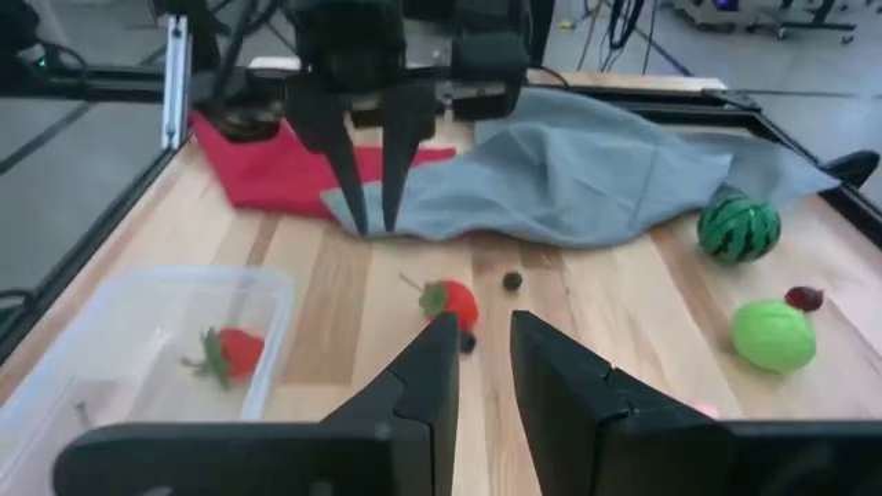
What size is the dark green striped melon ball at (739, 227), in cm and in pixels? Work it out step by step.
True size ≈ 5.7 cm
Endpoints: (739, 196), (739, 262)
Size in pixels = 262 − 196 = 66 px
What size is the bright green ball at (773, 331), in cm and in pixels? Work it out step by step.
True size ≈ 4.9 cm
Endpoints: (773, 301), (773, 371)
Size in pixels = 371 − 301 = 70 px
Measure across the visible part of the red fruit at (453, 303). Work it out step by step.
True size ≈ 4.2 cm
Endpoints: (423, 292), (477, 313)
Size in pixels = √((477 − 423)² + (313 − 292)²) = 58 px
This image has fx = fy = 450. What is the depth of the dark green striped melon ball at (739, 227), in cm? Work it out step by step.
Distance from the camera = focal length × true size / size in pixels = 450 × 5.7 / 66 = 38.9 cm
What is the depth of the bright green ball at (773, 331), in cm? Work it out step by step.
Distance from the camera = focal length × true size / size in pixels = 450 × 4.9 / 70 = 31.5 cm
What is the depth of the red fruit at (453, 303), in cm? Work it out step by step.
Distance from the camera = focal length × true size / size in pixels = 450 × 4.2 / 58 = 32.6 cm
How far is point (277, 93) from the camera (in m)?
0.25
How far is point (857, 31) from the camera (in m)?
4.24
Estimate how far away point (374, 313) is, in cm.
34.3
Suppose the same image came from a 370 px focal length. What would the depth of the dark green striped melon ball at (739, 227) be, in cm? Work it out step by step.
Distance from the camera = focal length × true size / size in pixels = 370 × 5.7 / 66 = 32.0 cm
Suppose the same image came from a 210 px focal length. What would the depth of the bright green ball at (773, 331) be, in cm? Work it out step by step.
Distance from the camera = focal length × true size / size in pixels = 210 × 4.9 / 70 = 14.7 cm
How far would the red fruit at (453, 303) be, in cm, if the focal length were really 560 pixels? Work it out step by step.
Distance from the camera = focal length × true size / size in pixels = 560 × 4.2 / 58 = 40.6 cm
